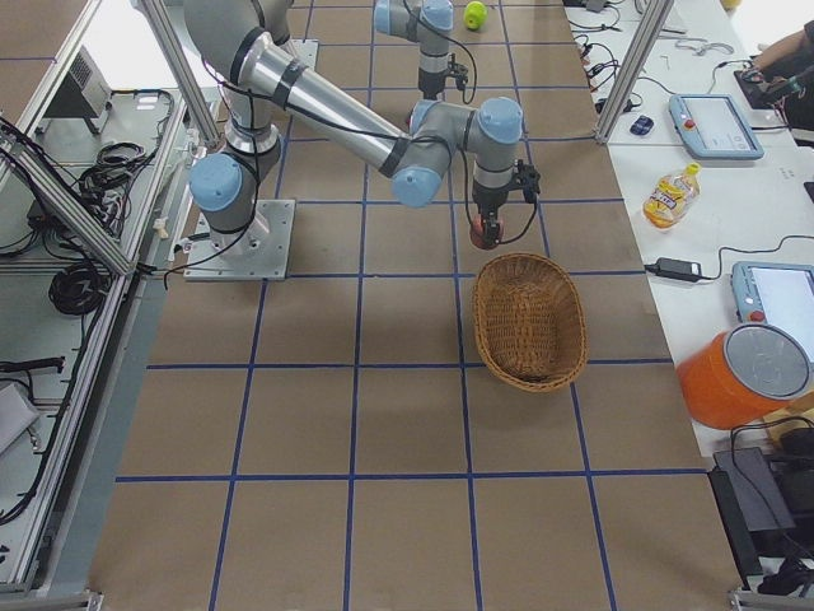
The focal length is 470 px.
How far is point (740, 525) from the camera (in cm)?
88.8
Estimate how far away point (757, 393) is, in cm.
90.1
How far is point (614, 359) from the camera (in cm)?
105.9
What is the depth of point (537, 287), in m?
1.142
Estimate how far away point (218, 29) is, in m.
0.681
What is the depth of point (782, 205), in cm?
138.0
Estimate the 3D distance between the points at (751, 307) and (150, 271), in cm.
226.8
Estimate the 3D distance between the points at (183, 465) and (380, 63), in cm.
136.4
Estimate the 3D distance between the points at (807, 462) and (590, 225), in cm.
68.0
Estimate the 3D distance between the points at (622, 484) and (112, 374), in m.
1.886
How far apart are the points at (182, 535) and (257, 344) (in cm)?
40.3
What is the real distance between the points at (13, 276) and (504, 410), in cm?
209.7
